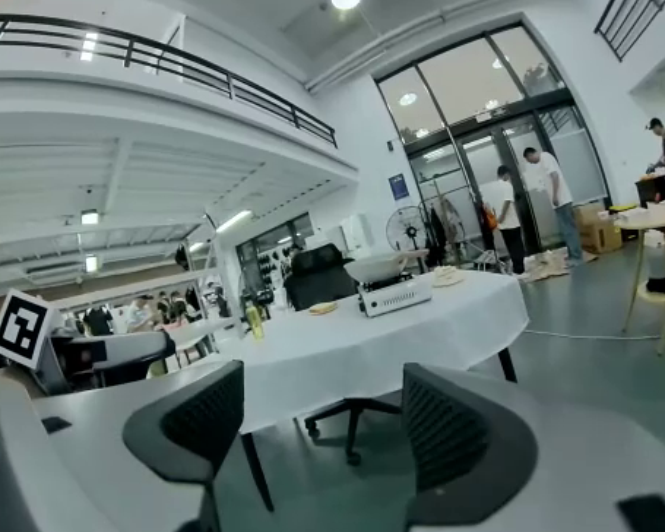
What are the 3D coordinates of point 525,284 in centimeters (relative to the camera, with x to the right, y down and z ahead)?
(242.4, 25.2, 230.0)

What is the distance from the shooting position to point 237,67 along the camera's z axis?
2425mm

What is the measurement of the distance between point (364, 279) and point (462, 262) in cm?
361.3

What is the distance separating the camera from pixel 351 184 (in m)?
4.376

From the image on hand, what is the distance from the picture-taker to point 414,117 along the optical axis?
379.8cm

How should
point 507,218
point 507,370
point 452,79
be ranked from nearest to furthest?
point 507,370 → point 507,218 → point 452,79

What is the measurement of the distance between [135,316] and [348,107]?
5.302m

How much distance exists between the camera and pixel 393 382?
617 millimetres

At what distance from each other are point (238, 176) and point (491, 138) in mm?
4454

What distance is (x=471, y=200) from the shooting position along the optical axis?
355.5 centimetres

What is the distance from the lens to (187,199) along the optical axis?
10.198 feet

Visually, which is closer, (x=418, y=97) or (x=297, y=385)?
(x=297, y=385)

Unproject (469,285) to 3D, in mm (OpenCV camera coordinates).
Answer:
(546, 82, 806)

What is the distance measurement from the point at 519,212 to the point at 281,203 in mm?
4926

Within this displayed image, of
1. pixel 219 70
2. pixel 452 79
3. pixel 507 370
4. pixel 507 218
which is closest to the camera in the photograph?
pixel 507 370

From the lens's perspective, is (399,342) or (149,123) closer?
(399,342)

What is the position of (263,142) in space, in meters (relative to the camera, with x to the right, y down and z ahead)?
(-0.771, -1.395, 2.222)

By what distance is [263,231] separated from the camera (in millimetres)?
5712

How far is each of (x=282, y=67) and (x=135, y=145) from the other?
11.110 ft

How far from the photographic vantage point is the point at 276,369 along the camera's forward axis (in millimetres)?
650

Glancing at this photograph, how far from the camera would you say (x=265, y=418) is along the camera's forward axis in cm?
62.8

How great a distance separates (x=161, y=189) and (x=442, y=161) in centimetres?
471.7

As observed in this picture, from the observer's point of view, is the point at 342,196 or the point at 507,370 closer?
the point at 507,370
